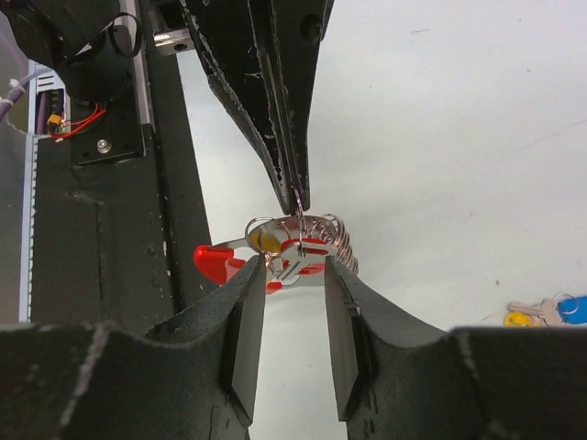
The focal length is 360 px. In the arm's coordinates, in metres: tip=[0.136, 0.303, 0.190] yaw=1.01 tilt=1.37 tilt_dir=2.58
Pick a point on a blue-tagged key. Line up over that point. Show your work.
Blue-tagged key: at (571, 307)
Where the gripper would land: (291, 337)
Offset right in the picture ≈ 0.248 m
Offset up in the picture ≈ 0.023 m
Picture right, in the arm's axes = (cos(yaw), sin(yaw)) = (cos(1.01), sin(1.01)) = (0.532, 0.847)
Picture up, in the arm's axes = (-sin(yaw), cos(yaw)) = (-0.847, 0.532)
Move = offset right × picture right + offset up × picture up = 0.248 × (0.532, 0.847) + 0.023 × (-0.847, 0.532) = (0.112, 0.222) m
Goal = tip + move = (0.136, 0.303) + (0.112, 0.222) = (0.248, 0.525) m
Distance to move = √(0.112² + 0.222²) = 0.249 m
Lined up already (within 0.02 m)? 0.249 ≥ 0.02, so no
